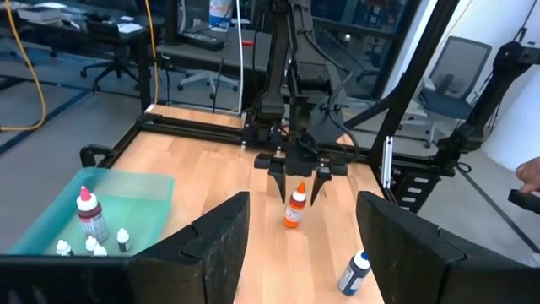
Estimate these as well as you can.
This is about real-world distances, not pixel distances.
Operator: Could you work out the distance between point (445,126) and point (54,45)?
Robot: 4.72 m.
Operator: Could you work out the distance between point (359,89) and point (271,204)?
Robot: 3.67 m.
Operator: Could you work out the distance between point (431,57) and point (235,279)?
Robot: 0.76 m.
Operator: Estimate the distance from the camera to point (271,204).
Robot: 0.65 m.
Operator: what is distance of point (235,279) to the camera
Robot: 0.09 m.
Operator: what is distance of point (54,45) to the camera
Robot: 3.23 m.
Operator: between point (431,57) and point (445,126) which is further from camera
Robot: Point (445,126).
